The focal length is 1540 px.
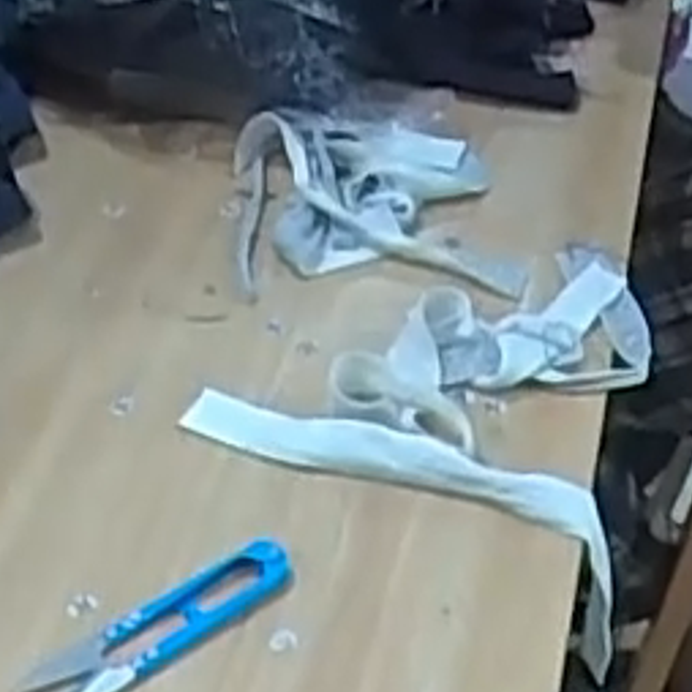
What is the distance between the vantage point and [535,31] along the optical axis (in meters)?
0.97

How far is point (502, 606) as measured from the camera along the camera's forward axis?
0.65 metres

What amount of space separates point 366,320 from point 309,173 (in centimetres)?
12.4

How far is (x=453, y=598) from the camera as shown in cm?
65.0

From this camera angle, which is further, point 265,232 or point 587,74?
point 587,74

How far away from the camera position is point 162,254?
33.06 inches

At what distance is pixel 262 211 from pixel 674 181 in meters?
0.29

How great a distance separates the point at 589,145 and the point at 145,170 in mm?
267

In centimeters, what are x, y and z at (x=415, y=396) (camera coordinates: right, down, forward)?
(3.3, 2.3, 71.9)

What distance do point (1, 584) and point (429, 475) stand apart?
18.8 cm

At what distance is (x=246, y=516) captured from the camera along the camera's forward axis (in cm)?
68.7

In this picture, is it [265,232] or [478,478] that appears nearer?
[478,478]

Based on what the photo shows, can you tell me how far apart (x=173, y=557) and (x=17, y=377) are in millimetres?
143

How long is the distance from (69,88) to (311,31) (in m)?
0.14

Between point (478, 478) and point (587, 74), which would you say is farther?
point (587, 74)

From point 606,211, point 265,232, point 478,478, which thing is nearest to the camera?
point 478,478

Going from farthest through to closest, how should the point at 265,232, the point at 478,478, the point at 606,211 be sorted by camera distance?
the point at 606,211, the point at 265,232, the point at 478,478

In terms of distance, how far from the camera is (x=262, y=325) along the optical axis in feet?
2.59

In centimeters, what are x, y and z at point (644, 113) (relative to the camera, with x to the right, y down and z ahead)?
(18.7, -14.6, 95.0)

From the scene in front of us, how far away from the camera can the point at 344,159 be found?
2.869ft

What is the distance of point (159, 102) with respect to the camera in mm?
902

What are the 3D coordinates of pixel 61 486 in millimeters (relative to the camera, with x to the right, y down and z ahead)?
(-128, 63, 713)

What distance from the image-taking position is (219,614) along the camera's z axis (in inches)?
25.30
